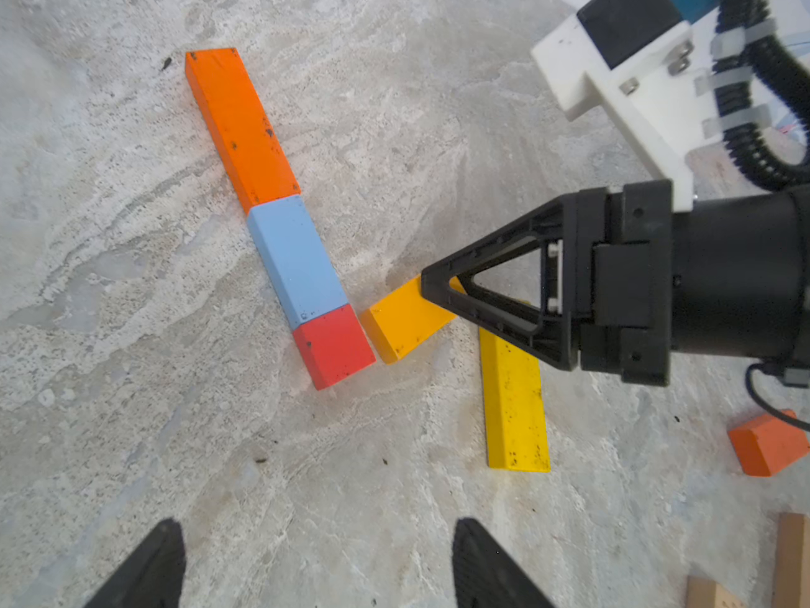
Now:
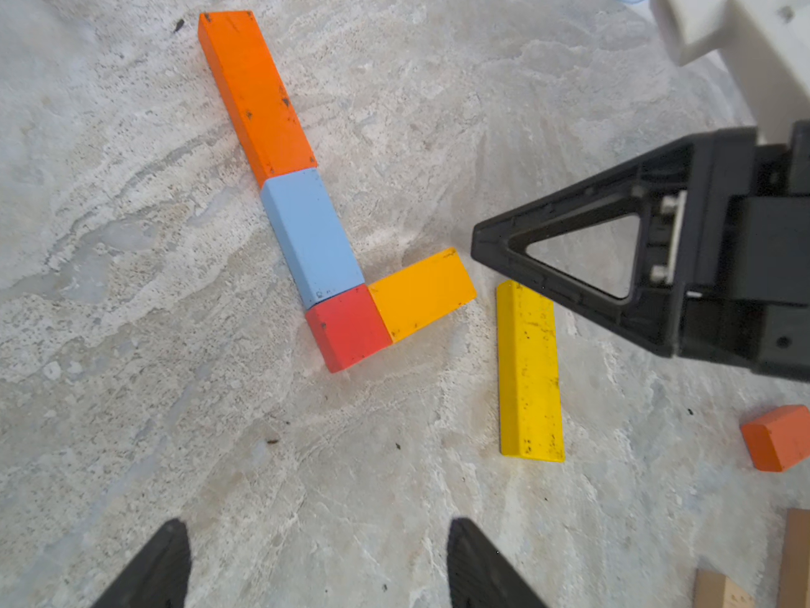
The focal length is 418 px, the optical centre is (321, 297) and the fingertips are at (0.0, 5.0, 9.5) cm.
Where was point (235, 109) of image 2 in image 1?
[220, 140]
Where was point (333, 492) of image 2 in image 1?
[322, 508]
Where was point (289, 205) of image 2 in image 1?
[274, 231]
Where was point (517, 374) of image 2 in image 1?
[500, 387]
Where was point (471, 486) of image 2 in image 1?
[459, 499]
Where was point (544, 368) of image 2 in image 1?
[526, 380]
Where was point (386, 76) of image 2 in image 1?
[368, 103]
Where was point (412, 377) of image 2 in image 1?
[398, 393]
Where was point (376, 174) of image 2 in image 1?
[359, 197]
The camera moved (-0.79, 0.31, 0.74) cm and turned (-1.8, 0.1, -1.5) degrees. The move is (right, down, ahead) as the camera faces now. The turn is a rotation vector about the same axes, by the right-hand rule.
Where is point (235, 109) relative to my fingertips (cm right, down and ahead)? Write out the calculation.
Same point in image 1: (220, 140)
Lens distortion: small, but non-square pixels can throw off triangulation
Depth ≈ 20.4 cm
Right of the camera ≈ -4.2 cm
Down from the camera ≈ -8.6 cm
From the fingertips = (right, down, depth) − fingertips = (-4.2, -8.6, 20.4) − (0.0, 5.0, 9.5) = (-4.2, -13.6, 10.9) cm
Between the fingers? no
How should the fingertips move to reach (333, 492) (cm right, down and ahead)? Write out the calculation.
Same point in image 1: (322, 508)
Lens distortion: small
Corrected for the turn = (322, 508) rotated by (1.8, -0.1, 1.5) degrees = (316, 492)
Disparity in x = 316 − 333 = -17 px
Pixels from centre = 316 − 321 = -5 px
Depth = (focal length × move right − pixels from centre × move ahead) / disparity = (418 × (-0.79) − (-5) × 0.74) / (-17) = (-330.22 − (-3.7)) / (-17) = -326.52 / (-17) = 19.2 cm
Right of the camera ≈ 0.6 cm
Down from the camera ≈ 8.4 cm
From the fingertips = (right, down, depth) − fingertips = (0.6, 8.4, 19.2) − (0.0, 5.0, 9.5) = (0.6, 3.4, 9.7) cm
Between the fingers? no
